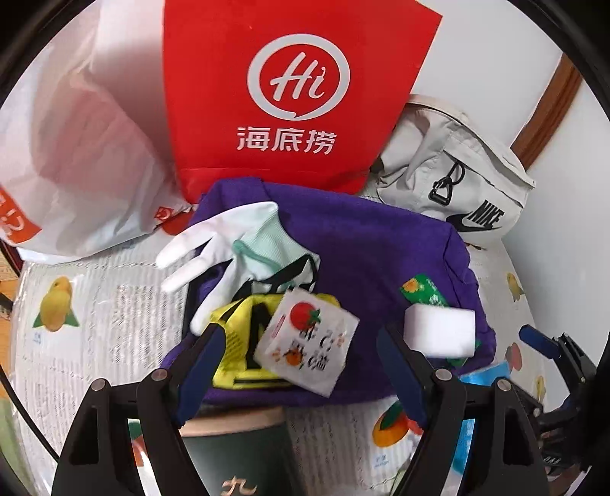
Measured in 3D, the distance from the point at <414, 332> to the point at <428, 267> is 121 mm.
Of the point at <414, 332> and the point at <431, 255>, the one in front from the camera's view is the point at <414, 332>.
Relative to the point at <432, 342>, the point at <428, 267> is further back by 90 mm.
